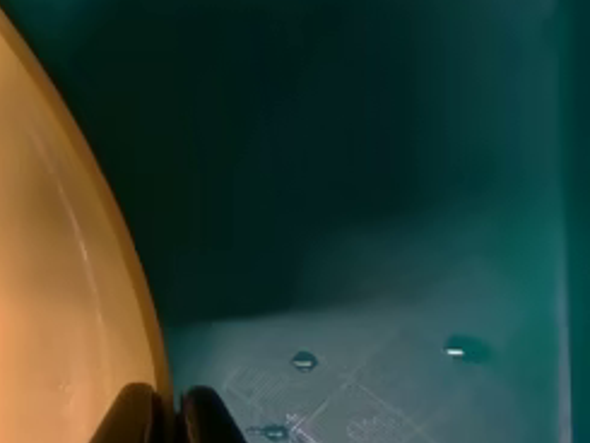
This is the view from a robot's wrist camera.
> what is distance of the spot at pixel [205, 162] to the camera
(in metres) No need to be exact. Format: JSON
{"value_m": 0.11}
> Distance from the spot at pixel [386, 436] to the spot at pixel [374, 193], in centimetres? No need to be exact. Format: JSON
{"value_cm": 4}
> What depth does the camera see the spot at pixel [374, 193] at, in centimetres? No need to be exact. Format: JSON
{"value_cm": 11}
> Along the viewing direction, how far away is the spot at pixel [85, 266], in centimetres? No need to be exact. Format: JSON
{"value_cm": 11}
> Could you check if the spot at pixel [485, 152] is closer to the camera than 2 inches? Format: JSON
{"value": false}
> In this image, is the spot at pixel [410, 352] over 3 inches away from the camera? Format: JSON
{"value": true}
